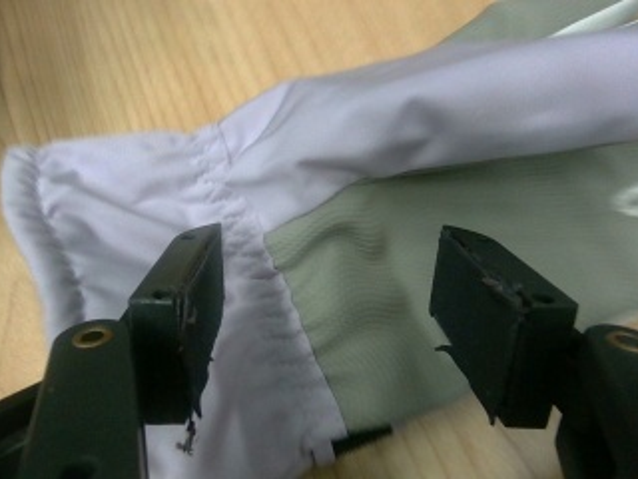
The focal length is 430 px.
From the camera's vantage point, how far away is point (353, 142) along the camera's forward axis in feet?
0.359

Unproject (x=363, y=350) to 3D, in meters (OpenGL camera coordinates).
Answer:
(0.012, -0.029, -0.116)

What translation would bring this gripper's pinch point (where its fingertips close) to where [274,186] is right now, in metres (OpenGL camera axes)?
(-0.012, 0.020, 0.000)

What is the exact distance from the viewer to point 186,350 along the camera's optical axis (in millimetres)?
70

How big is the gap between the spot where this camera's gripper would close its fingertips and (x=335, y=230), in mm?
12

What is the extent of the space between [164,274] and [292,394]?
0.052 metres

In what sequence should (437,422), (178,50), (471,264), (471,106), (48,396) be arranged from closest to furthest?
1. (48,396)
2. (471,264)
3. (471,106)
4. (437,422)
5. (178,50)

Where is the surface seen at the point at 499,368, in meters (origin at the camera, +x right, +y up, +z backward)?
(0.030, -0.021, -0.074)

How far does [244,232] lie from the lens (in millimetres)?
120

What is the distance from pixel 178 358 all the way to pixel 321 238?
0.059 meters

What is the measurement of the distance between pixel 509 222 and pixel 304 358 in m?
0.079

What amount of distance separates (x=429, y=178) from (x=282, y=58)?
0.260 ft

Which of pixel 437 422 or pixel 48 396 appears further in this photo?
pixel 437 422

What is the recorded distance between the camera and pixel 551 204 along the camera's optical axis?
5.67 inches

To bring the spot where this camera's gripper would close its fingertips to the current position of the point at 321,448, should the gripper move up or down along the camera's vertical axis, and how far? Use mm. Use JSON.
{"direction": "down", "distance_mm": 44}

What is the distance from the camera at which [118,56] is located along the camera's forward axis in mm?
169

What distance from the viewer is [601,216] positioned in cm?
14.3

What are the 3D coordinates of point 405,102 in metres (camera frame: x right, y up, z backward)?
(0.021, 0.033, -0.105)

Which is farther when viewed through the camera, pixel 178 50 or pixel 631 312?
pixel 178 50

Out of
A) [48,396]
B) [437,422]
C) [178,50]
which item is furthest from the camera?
[178,50]

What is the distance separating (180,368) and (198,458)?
0.185 feet

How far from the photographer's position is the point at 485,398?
7.9cm

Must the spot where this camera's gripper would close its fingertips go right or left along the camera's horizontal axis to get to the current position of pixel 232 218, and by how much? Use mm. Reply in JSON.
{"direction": "left", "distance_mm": 25}

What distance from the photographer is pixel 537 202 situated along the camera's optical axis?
0.144 metres

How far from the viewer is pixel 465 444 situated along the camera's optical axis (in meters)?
0.129

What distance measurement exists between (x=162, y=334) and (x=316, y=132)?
66 millimetres

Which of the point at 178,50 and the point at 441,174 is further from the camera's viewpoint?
the point at 178,50
